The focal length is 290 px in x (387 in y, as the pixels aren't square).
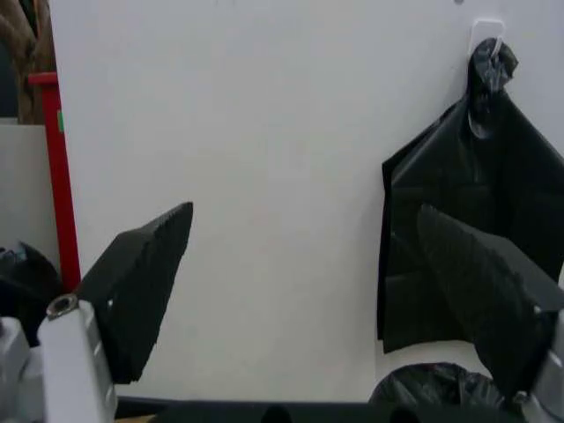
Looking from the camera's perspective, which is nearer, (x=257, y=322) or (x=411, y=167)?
(x=411, y=167)

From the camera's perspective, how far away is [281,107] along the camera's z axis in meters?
0.54

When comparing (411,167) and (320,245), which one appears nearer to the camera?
(411,167)

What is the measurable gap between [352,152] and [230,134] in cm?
23.6

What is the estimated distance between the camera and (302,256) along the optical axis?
1.927 feet

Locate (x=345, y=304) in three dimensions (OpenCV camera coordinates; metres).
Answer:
(0.138, 0.145, 0.601)

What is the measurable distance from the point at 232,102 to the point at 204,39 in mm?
97

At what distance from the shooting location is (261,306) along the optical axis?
613mm

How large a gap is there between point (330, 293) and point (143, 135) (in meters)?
0.45

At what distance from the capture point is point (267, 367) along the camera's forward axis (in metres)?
0.64

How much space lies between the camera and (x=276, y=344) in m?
0.63

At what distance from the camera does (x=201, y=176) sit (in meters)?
0.57

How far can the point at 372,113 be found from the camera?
0.53 metres

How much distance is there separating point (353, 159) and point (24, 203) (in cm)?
87.0

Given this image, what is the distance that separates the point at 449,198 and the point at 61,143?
77.2cm

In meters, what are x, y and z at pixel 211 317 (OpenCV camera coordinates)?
(-0.150, 0.173, 0.625)

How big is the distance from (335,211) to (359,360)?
0.26 m

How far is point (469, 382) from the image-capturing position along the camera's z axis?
1.273ft

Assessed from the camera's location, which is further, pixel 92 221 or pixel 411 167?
pixel 92 221

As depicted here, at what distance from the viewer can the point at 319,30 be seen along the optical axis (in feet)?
1.67

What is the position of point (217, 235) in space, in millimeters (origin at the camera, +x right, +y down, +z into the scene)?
(-128, 36, 590)
